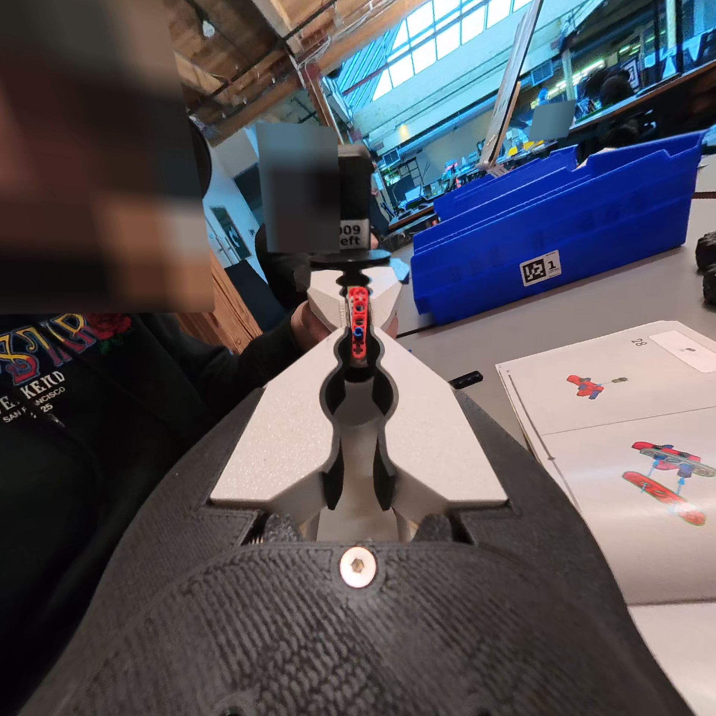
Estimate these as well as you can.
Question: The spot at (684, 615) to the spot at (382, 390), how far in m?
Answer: 0.130 metres

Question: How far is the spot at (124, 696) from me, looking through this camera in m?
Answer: 0.038 metres

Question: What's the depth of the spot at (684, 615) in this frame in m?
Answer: 0.103 metres

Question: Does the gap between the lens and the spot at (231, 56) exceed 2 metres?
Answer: yes

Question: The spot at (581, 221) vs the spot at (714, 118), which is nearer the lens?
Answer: the spot at (581, 221)

